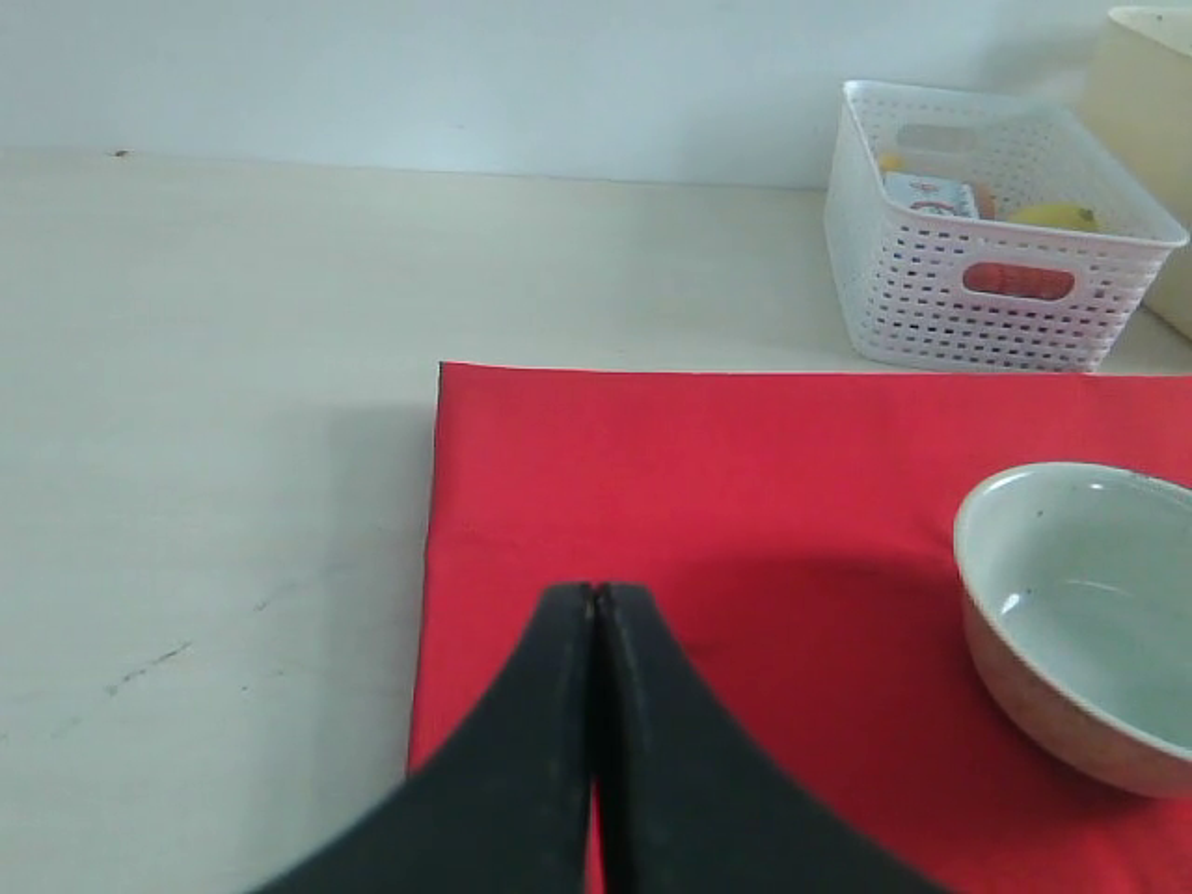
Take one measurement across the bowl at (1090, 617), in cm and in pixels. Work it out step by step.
Actual span ≈ 10.7 cm
Edge pixels: (1072, 462), (1072, 766)
Apparent span = 766 - 462 = 304 px
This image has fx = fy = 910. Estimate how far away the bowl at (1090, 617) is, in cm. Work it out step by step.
Distance from the camera = focal length · actual span / apparent span = 910 · 10.7 / 304 = 32.0 cm
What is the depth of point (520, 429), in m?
0.391
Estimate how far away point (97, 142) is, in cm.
63.3
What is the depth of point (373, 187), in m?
0.625
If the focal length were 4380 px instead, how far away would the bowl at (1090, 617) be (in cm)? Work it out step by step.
Distance from the camera = focal length · actual span / apparent span = 4380 · 10.7 / 304 = 154.2 cm
